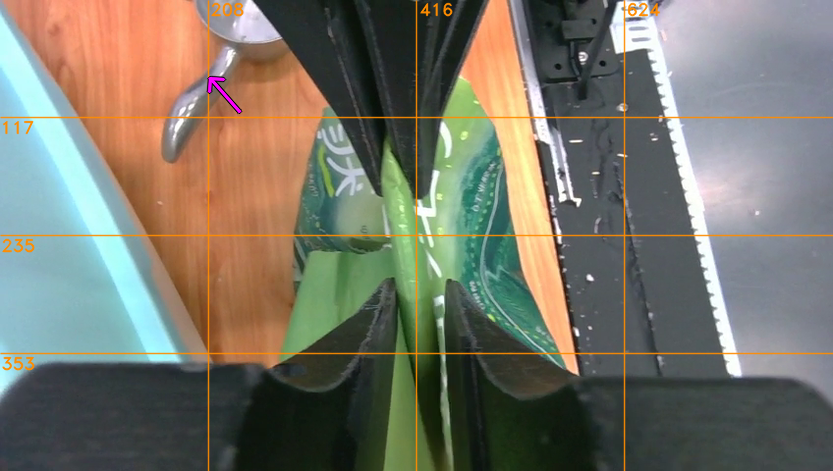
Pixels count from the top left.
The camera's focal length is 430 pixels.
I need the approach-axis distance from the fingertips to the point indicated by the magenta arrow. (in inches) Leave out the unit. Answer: 7.5
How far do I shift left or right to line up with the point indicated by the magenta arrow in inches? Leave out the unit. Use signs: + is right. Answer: -5.8
